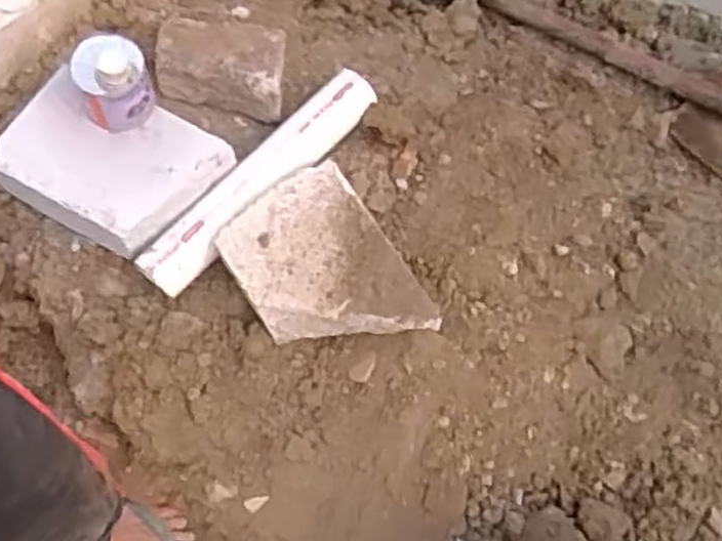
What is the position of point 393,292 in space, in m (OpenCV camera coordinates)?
(0.041, 0.028, 1.023)

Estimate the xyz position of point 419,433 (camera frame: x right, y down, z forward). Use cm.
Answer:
(7.7, 21.3, 104.4)

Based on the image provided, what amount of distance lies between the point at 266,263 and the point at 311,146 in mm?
197

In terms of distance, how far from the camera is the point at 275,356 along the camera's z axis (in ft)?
3.555

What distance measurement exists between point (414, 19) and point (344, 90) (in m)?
0.265

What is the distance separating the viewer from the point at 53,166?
1053 millimetres

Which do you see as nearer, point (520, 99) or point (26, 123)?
point (26, 123)

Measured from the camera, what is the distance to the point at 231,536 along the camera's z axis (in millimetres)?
1133

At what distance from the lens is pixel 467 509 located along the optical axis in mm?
1048

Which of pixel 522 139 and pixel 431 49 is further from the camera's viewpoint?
pixel 431 49

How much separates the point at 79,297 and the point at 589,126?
2.604 feet

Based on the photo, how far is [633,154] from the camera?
1.226m

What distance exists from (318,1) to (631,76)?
1.721ft

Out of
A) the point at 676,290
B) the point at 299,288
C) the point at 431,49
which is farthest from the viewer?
the point at 431,49

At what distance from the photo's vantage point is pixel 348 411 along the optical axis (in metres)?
1.066

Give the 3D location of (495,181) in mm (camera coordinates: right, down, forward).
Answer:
(191, -126, 1145)

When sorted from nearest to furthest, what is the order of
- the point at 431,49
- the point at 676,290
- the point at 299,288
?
1. the point at 299,288
2. the point at 676,290
3. the point at 431,49

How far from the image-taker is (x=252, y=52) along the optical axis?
1.160 m

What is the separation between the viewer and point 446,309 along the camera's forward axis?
109.7cm

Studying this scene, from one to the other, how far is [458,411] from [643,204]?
1.396 ft

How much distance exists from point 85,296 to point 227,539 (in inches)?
15.77

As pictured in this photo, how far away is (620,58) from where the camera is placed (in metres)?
1.256

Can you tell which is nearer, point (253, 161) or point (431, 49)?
point (253, 161)
